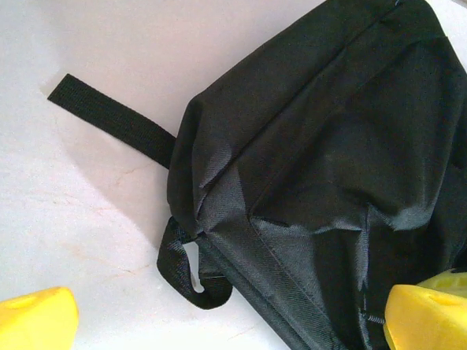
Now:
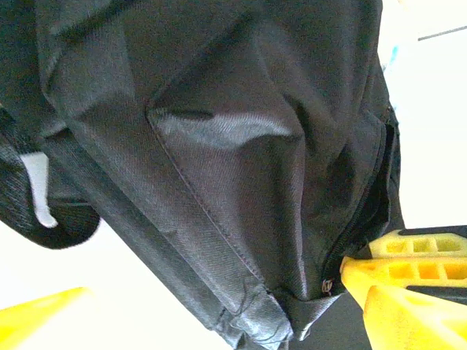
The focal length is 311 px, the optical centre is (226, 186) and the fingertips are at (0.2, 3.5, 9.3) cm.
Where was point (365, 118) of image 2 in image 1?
[464, 184]
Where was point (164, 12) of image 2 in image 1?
[262, 151]
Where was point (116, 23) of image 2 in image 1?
[234, 168]
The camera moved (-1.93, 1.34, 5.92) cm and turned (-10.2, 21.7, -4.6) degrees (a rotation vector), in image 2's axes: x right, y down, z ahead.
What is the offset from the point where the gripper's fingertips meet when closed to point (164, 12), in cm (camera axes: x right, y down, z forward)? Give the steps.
In image 1: (262, 151)
Lens distortion: small
Without the rotation = (262, 151) rotated by (10.2, -21.7, 4.6) degrees = (146, 89)
Parallax in y = 89 - 12 = 77 px
Pixels from centre = 89 - 186 = -97 px
Depth = (focal length × move down - pixels from centre × move ahead) / parallax = (311 × 1.34 - (-97) × 5.92) / 77 = (416.74 - (-574.24)) / 77 = 990.98 / 77 = 12.9 cm
Right of the camera = (x - centre x) × depth / focal length = (164 - 226) × 12.9 / 311 = -2.6 cm
Down from the camera = (y - centre y) × depth / focal length = (12 - 186) × 12.9 / 311 = -7.2 cm
Offset = (right, down, depth) - fingertips = (-2.6, -7.2, 12.9) - (0.2, 3.5, 9.3) = (-2.8, -10.7, 3.6) cm
Between the fingers? no
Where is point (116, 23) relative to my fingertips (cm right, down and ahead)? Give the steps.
In image 1: (234, 168)
Lens distortion: small
Without the rotation = (234, 168) rotated by (10.2, -21.7, 4.6) degrees = (114, 103)
Parallax in y = 103 - 23 = 80 px
Pixels from centre = 103 - 186 = -83 px
Depth = (focal length × move down - pixels from centre × move ahead) / parallax = (311 × 1.34 - (-83) × 5.92) / 80 = (416.74 - (-491.36)) / 80 = 908.1 / 80 = 11.4 cm
Right of the camera = (x - centre x) × depth / focal length = (116 - 226) × 11.4 / 311 = -4.0 cm
Down from the camera = (y - centre y) × depth / focal length = (23 - 186) × 11.4 / 311 = -6.0 cm
Offset = (right, down, depth) - fingertips = (-4.0, -6.0, 11.4) - (0.2, 3.5, 9.3) = (-4.2, -9.5, 2.1) cm
Between the fingers? no
